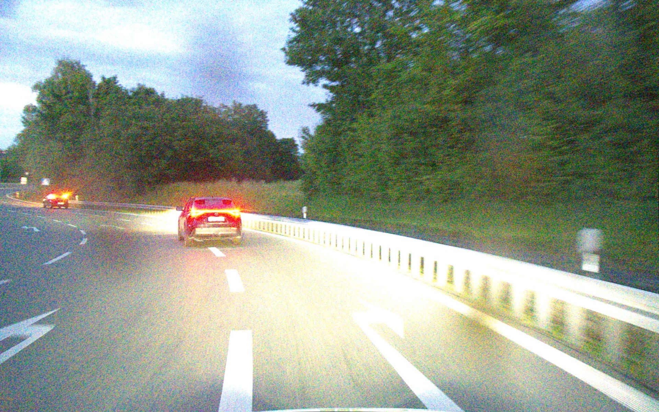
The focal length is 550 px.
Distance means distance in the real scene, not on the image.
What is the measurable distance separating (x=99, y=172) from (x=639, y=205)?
60.2 metres

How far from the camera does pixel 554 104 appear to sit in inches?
481

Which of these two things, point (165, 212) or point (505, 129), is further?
point (165, 212)

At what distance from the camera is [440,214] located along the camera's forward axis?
15720mm

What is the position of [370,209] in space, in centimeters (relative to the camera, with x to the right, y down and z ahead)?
(138, 27, 2163)

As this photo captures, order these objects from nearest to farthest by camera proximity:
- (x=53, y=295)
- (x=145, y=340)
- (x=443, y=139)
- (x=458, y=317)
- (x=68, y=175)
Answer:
(x=145, y=340), (x=458, y=317), (x=53, y=295), (x=443, y=139), (x=68, y=175)

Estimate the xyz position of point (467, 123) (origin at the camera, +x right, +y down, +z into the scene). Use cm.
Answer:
(380, -217, 1582)

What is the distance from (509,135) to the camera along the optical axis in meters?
14.5

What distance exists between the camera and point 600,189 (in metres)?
11.4

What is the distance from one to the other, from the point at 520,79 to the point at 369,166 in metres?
9.43

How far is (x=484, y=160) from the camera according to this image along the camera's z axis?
50.0ft

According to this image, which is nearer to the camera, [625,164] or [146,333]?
[146,333]

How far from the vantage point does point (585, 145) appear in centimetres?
1176

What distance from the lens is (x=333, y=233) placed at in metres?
17.4

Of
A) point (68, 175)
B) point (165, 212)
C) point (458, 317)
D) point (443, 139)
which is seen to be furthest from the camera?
point (68, 175)

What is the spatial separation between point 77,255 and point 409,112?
452 inches

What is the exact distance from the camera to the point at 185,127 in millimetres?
56914

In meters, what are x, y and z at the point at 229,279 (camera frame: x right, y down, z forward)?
(-2.11, 1.45, 11.02)

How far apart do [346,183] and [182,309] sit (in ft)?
57.1

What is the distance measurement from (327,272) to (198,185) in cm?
3831

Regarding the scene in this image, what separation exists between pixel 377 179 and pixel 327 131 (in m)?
5.60

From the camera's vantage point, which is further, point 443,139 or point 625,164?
point 443,139

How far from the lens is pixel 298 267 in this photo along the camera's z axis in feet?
42.3
